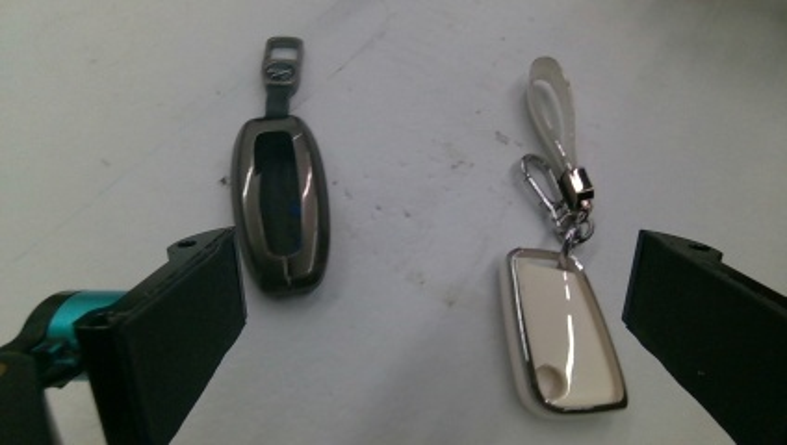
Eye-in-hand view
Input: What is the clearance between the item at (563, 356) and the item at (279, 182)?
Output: 7.5 centimetres
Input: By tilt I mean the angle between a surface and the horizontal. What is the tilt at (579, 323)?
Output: 1 degree
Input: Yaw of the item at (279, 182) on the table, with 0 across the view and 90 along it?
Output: 80 degrees
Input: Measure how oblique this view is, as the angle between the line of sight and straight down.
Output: 28 degrees
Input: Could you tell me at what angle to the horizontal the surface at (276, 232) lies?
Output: 4 degrees
